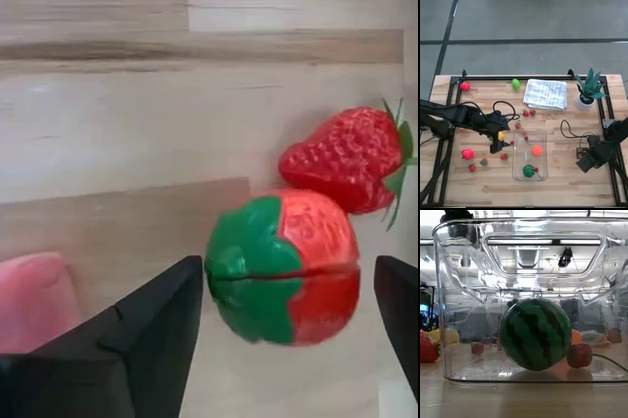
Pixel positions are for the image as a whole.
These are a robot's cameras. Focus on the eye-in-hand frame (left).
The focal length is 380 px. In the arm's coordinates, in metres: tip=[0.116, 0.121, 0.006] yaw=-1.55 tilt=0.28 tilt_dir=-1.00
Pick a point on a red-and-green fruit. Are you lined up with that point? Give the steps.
Red-and-green fruit: at (282, 285)
Spot straight below the gripper: (298, 271)
Gap right in the image ~ -0.010 m
Gap up in the image ~ 0.004 m
Image right, in the arm's axes = (cos(yaw), sin(yaw)) = (cos(-1.55), sin(-1.55)) = (0.021, -1.000)
Image up, in the arm's axes = (-sin(yaw), cos(yaw)) = (1.000, 0.021)
Move = gap right * image right + gap up * image up = -0.010 * (0.021, -1.000) + 0.004 * (1.000, 0.021) = (0.004, 0.010) m
New position = tip + move = (0.116, 0.121) + (0.004, 0.010) = (0.120, 0.131) m
Length of the move = sqrt(0.004**2 + 0.010**2) = 0.011 m
Lined up (within 0.02 m)? 0.011 < 0.02, so yes
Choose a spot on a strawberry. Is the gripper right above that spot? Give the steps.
Strawberry: at (346, 162)
Spot straight below the gripper: (298, 271)
Gap right in the image ~ 0.013 m
Gap up in the image ~ 0.032 m
Image right, in the arm's axes = (cos(yaw), sin(yaw)) = (cos(-1.55), sin(-1.55)) = (0.021, -1.000)
Image up, in the arm's axes = (-sin(yaw), cos(yaw)) = (1.000, 0.021)
Move = gap right * image right + gap up * image up = 0.013 * (0.021, -1.000) + 0.032 * (1.000, 0.021) = (0.032, -0.012) m
New position = tip + move = (0.116, 0.121) + (0.032, -0.012) = (0.148, 0.109) m
Length of the move = sqrt(0.032**2 + (-0.012)**2) = 0.034 m
Lined up (within 0.02 m)? 0.034 >= 0.02, so no
